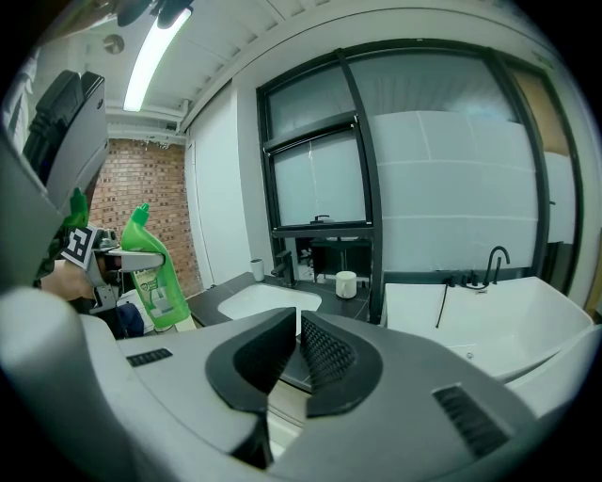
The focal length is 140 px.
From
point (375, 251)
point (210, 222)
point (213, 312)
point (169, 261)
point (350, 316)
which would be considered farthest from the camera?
point (210, 222)

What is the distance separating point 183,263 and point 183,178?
1.249 metres

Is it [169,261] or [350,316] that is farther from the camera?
[350,316]

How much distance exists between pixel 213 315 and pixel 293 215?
3.344 feet

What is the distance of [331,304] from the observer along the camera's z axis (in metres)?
0.522

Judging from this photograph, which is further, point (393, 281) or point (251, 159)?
point (251, 159)

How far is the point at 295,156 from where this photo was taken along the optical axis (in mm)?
1164

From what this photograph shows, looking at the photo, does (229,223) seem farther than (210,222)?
No

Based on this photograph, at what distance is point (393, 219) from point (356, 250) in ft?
1.249

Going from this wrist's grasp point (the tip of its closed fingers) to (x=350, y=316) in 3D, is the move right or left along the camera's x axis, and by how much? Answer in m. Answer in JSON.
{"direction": "right", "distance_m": 0.187}

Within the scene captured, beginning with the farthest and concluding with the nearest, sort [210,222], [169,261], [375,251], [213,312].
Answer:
[210,222], [375,251], [213,312], [169,261]

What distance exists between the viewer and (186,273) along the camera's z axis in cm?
175.0

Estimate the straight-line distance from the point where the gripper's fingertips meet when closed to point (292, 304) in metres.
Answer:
0.521

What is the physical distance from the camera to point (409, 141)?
28.75 inches

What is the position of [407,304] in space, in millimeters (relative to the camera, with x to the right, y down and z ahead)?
(631, 374, 653)

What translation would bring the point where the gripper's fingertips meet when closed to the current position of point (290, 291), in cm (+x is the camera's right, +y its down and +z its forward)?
(-3.1, 20.6, 57.5)

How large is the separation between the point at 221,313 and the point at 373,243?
3.257 ft

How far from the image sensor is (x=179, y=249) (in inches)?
65.71

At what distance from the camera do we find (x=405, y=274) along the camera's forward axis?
0.930 meters

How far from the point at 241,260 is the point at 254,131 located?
125.0 centimetres

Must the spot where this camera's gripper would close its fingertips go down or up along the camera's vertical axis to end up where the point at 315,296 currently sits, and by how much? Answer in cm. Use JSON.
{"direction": "down", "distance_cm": 20.0}

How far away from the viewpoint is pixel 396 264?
958 millimetres

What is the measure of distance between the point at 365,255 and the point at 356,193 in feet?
1.628

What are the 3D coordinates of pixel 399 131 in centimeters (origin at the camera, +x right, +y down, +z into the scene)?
(73.0, -77.8, 74.4)

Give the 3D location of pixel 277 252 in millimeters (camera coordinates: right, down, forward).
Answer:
(-212, 137, 1429)

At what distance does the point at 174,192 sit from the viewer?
1.581m

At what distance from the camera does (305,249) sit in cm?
146.4
